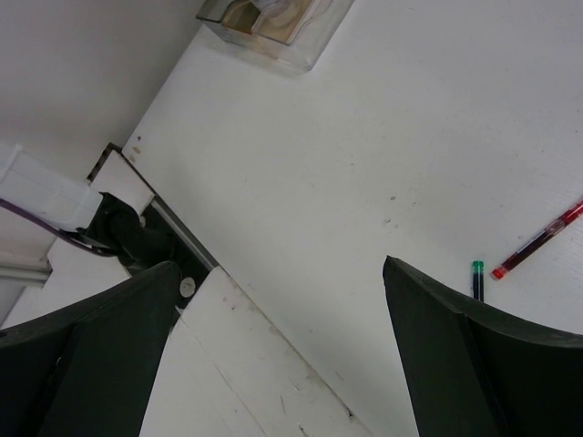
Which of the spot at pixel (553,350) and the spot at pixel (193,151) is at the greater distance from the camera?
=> spot at pixel (193,151)
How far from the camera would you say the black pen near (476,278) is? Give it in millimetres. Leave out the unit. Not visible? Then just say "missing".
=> 337
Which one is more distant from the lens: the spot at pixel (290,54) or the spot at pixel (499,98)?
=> spot at pixel (290,54)
